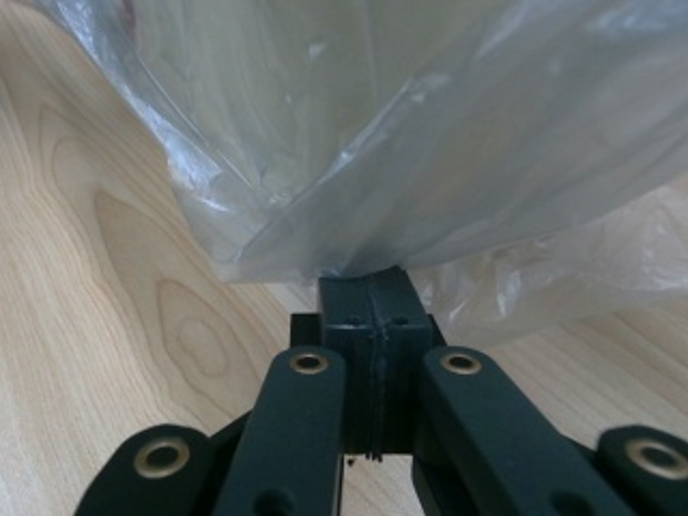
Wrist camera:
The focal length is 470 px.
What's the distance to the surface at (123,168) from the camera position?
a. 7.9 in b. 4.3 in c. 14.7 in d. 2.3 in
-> a
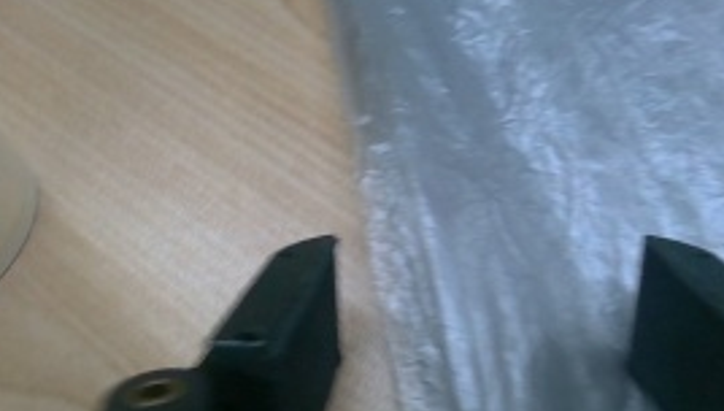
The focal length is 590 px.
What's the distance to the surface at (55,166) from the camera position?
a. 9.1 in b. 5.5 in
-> b
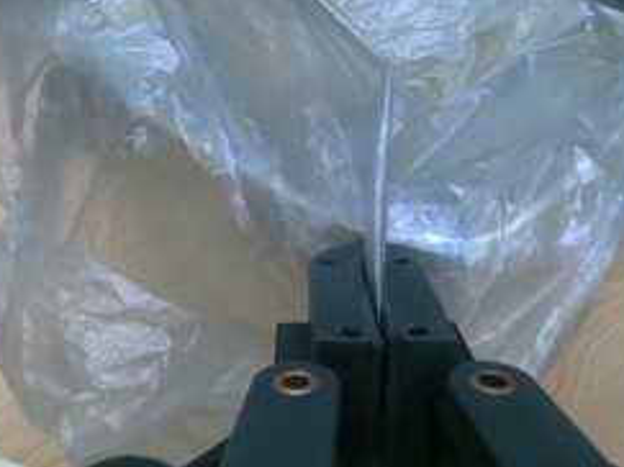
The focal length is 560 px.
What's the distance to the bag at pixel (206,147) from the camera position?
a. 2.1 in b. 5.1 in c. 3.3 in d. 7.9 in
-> b
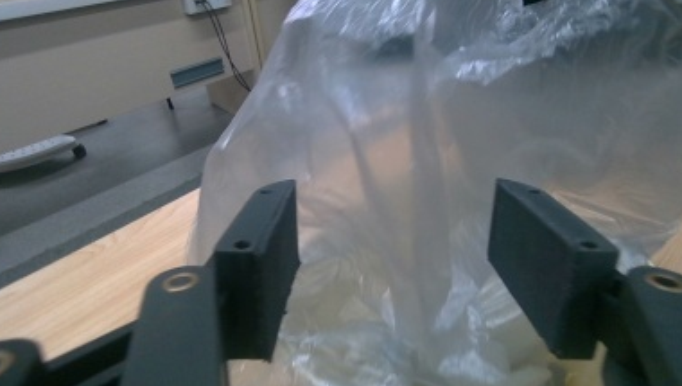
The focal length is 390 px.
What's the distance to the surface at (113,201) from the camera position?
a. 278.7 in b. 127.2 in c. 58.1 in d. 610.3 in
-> c
